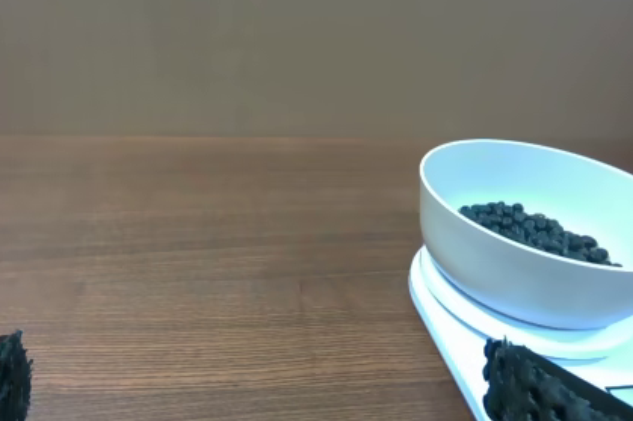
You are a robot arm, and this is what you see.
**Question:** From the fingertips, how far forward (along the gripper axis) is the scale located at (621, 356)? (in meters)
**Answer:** 0.158 m.

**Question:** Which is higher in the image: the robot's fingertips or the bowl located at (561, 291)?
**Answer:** In the image, the bowl located at (561, 291) appears higher than the robot's fingertips.

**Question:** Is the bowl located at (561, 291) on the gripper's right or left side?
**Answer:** Right, that's it.

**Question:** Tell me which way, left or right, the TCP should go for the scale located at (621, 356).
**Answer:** The scale located at (621, 356)? right.

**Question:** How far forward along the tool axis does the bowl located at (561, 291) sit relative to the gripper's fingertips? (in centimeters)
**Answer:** I'd say 14.4 cm.

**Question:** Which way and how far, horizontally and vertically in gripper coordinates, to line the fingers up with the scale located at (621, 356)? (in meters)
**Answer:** It's 0.221 m to the right and 0.154 m down.

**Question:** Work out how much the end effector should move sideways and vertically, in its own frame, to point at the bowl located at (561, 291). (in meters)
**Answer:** The alignment correction needed for the bowl located at (561, 291) in the gripper's frame is 0.160 m to the right and 0.093 m down.

